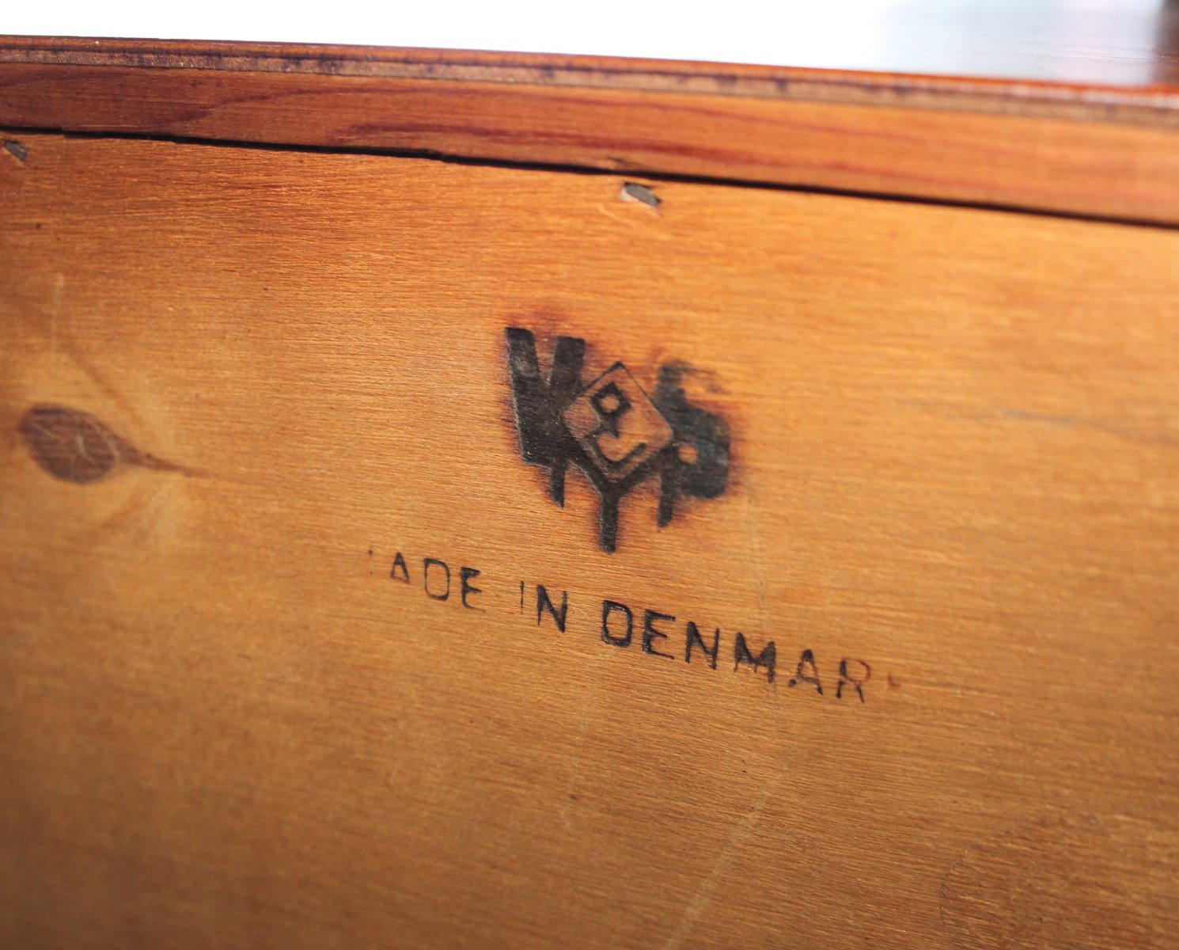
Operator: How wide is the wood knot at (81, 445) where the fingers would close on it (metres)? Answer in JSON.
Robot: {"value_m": 0.01}
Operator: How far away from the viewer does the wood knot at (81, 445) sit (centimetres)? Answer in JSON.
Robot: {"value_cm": 21}
